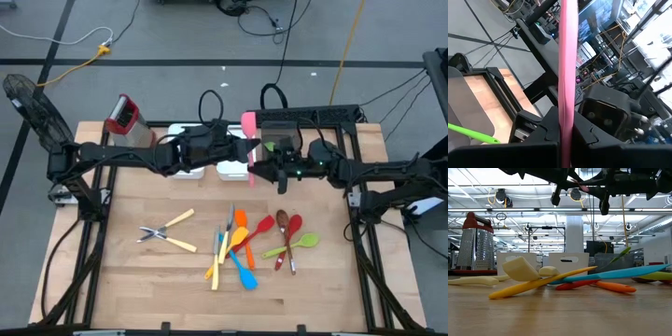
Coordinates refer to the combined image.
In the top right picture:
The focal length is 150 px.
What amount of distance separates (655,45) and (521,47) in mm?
3172

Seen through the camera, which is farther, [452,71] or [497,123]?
[497,123]

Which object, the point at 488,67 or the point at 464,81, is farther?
the point at 488,67

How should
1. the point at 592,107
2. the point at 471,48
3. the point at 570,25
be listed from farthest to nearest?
the point at 471,48, the point at 592,107, the point at 570,25

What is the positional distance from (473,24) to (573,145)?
8.878 feet

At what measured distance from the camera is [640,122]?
158mm

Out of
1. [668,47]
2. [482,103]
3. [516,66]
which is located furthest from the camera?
[668,47]

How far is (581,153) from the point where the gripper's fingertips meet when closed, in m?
0.046

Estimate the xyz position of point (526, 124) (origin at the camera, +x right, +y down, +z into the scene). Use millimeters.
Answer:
(-40, 48, 174)

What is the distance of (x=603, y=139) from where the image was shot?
0.063 metres

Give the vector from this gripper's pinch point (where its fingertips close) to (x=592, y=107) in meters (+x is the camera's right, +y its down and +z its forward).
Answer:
(0.033, 0.004, 0.051)

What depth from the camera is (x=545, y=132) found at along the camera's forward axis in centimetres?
6.8

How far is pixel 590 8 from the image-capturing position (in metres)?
0.772

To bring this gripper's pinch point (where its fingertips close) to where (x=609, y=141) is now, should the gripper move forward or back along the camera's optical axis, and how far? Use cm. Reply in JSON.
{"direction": "back", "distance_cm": 4.9}

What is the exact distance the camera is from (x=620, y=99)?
15.7 cm

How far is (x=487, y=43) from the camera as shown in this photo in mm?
2245

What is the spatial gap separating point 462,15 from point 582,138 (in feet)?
8.932

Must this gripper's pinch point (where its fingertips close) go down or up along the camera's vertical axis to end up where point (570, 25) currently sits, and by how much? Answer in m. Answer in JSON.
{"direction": "up", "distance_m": 0.047}

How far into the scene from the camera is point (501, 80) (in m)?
0.568

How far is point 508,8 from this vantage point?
373.7 cm

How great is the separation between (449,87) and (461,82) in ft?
0.136

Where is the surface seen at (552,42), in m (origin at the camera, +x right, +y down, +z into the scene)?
(-0.058, -0.319, 1.174)

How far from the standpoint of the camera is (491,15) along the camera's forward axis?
116.82 inches

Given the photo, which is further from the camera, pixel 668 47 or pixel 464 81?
pixel 668 47

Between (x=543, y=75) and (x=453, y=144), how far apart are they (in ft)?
1.961

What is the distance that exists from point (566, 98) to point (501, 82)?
54.5 cm

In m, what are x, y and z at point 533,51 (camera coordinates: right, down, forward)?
(-0.150, -0.183, 0.847)
